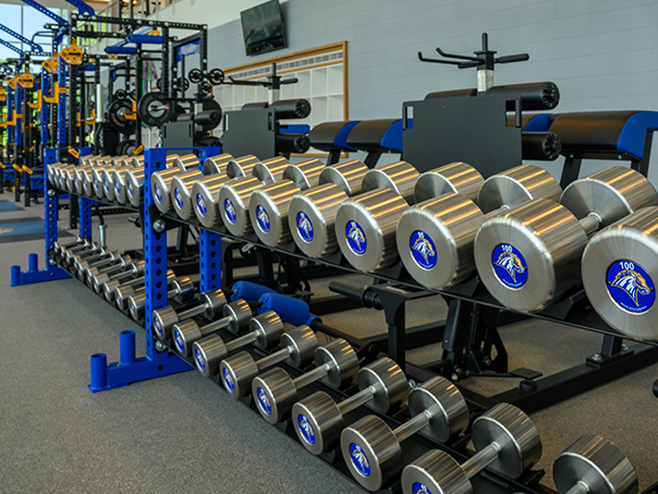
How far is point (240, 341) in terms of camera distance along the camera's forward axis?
205 centimetres

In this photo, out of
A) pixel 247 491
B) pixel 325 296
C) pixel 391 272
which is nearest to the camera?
pixel 391 272

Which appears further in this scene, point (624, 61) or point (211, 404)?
point (624, 61)

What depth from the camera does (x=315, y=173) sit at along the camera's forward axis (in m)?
1.77

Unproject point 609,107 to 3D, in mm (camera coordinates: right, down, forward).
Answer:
(2009, -999, 4179)

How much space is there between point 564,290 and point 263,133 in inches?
87.5

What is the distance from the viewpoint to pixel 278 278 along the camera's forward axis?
3.59 meters

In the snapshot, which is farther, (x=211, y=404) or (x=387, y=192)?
(x=211, y=404)

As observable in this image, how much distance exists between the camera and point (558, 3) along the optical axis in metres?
4.44

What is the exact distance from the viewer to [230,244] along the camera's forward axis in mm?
3170

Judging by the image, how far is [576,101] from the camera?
4.39 metres

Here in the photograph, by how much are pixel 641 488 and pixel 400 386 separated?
74cm

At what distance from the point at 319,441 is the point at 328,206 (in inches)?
22.7

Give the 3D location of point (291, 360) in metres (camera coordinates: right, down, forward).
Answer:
(-0.12, 0.37, 1.99)

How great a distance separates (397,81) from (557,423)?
4.67 m

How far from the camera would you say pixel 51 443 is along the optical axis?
1901 millimetres

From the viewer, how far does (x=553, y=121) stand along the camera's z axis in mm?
2513

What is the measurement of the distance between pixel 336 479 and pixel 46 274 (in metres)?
3.29

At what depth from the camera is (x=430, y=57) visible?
549 cm

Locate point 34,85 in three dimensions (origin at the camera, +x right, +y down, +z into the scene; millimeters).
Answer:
(-5005, -2746, 10525)

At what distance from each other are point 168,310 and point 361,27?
495 centimetres

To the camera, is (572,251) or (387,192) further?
(387,192)

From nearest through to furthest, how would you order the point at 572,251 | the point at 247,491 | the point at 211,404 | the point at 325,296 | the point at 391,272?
the point at 572,251
the point at 391,272
the point at 247,491
the point at 211,404
the point at 325,296
